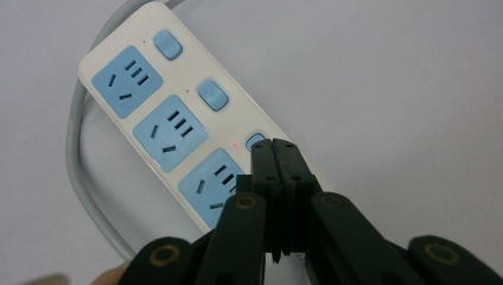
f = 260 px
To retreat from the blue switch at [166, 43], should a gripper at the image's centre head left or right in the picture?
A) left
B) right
B
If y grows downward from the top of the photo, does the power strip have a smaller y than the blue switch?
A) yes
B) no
B
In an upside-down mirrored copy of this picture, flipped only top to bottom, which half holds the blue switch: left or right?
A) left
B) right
A
